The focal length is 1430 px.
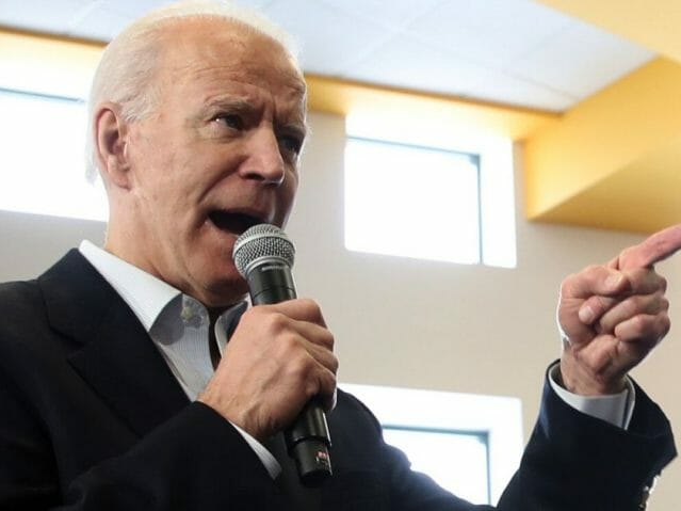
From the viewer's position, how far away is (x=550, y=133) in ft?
22.7

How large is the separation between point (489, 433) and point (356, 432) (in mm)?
4909

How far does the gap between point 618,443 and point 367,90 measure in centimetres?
487

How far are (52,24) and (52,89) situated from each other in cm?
42

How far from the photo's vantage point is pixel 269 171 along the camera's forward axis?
1804 millimetres

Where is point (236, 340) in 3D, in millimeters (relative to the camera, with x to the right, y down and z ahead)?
(-108, 88, 1466)

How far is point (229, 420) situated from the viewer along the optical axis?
1.46m

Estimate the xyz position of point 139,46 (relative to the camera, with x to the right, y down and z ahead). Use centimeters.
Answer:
(-29, -30, 204)

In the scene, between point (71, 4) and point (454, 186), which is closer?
point (71, 4)

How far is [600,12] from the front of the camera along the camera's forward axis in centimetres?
519

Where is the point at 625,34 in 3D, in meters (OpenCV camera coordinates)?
(1.07, -0.83, 5.38)

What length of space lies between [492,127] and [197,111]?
509 cm

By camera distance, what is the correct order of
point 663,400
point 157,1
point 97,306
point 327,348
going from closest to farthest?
point 327,348
point 97,306
point 157,1
point 663,400

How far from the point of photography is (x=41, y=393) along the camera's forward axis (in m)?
1.59

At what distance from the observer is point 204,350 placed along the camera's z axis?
1.83 meters

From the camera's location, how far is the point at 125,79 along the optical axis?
6.69 ft

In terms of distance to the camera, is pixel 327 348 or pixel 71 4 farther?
pixel 71 4

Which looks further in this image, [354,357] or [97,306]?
[354,357]

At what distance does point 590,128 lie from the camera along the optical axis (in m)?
6.64

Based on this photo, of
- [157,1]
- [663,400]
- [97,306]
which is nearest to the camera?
[97,306]

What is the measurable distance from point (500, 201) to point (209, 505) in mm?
5685

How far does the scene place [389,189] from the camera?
22.8ft

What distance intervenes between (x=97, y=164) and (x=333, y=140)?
4.54m
